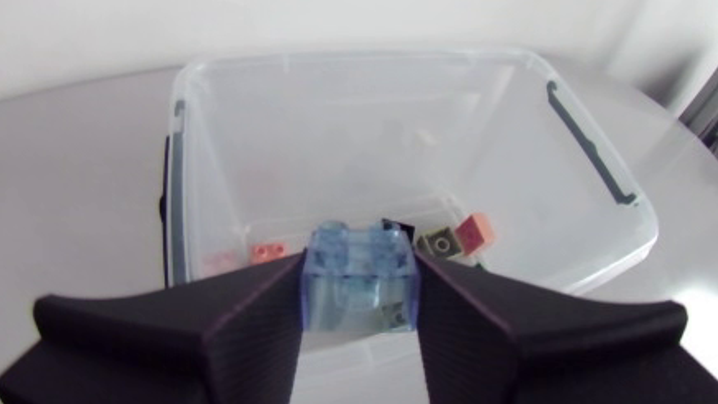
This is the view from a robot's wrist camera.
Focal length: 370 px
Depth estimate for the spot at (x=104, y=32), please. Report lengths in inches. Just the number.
14
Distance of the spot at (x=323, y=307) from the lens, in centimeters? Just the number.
10
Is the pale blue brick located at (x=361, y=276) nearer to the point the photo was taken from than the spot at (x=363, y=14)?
yes
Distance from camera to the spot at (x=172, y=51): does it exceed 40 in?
no
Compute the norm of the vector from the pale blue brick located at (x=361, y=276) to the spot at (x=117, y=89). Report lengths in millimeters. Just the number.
477
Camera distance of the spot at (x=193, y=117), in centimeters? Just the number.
20
